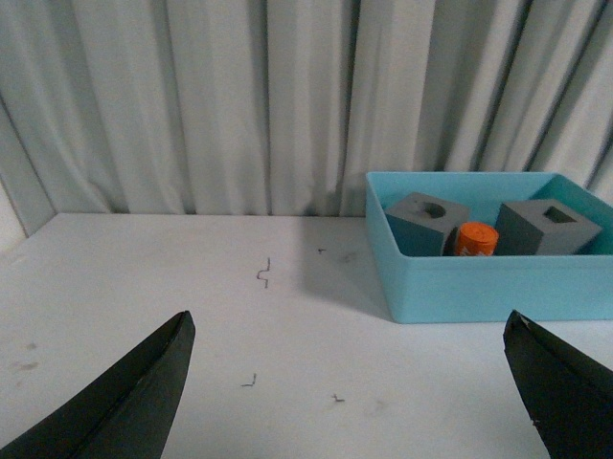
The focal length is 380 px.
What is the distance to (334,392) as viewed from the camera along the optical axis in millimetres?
383

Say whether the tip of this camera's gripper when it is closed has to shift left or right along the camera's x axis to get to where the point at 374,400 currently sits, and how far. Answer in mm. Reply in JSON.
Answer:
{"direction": "right", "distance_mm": 59}

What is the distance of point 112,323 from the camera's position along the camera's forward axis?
1.517 ft

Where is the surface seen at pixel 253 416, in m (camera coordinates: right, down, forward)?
(-0.050, 0.172, 0.361)

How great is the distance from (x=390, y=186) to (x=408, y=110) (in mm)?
118

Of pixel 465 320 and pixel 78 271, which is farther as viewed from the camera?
pixel 78 271

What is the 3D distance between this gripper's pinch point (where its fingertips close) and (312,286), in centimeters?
42.4

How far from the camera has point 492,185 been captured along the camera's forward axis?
0.611m

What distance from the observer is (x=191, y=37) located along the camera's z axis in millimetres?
501

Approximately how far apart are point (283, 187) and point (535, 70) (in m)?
0.409

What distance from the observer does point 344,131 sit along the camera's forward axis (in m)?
0.592

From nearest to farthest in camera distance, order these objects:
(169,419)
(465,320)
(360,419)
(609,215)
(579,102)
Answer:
1. (169,419)
2. (360,419)
3. (465,320)
4. (609,215)
5. (579,102)

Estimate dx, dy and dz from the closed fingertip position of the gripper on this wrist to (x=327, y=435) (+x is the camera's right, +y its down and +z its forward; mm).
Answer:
(10, 161, 244)

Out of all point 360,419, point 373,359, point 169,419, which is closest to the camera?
point 169,419

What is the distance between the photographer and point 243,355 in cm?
42.3

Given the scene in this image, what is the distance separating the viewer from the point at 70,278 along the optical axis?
0.532 metres

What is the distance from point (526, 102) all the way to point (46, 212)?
31.56 inches

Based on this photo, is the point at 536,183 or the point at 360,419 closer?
the point at 360,419

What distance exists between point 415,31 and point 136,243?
1.673 feet

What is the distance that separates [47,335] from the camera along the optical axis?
1.458 feet

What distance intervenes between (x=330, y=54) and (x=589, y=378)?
524 millimetres

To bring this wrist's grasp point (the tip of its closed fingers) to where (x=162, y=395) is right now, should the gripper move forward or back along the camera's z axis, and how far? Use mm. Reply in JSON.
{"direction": "back", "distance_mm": 19}

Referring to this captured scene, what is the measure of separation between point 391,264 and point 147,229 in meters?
0.416

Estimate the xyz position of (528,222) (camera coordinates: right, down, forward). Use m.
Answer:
(0.297, -0.017, 0.509)

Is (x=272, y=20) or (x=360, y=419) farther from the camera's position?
(x=272, y=20)

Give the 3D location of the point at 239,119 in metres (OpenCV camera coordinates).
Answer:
(-0.099, -0.173, 0.569)

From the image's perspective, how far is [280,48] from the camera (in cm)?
50.4
